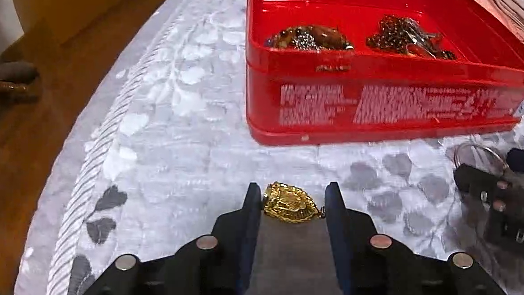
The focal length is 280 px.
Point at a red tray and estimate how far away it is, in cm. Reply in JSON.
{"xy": [363, 94], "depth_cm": 14.5}
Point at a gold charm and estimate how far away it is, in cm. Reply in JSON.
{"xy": [286, 203], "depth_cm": 12.9}
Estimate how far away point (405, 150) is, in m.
0.18
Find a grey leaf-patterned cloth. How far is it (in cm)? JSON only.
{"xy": [167, 154], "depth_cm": 15.8}
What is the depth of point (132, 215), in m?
0.13
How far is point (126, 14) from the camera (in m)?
1.28
